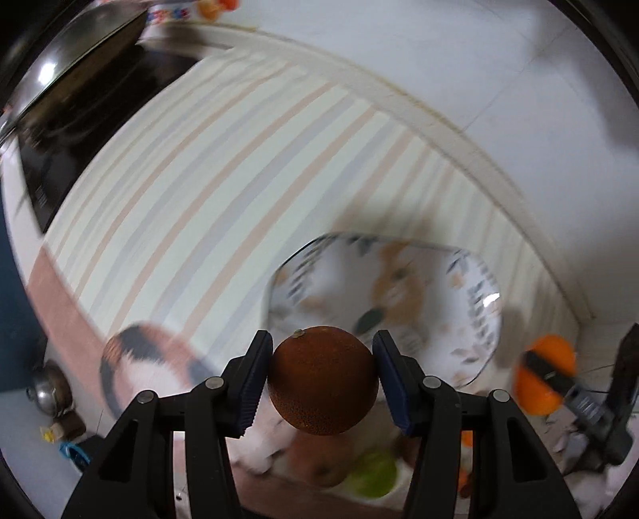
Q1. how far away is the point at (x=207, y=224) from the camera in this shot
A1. Roughly 24.2 cm.

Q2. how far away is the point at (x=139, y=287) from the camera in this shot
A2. Roughly 21.8 cm.

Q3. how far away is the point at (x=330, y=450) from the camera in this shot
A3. Roughly 18.5 cm.

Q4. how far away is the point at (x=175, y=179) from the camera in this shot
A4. Roughly 24.3 cm.

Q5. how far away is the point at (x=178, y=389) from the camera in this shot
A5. Roughly 20.8 cm.

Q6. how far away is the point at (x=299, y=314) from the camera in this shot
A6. Roughly 22.9 cm.

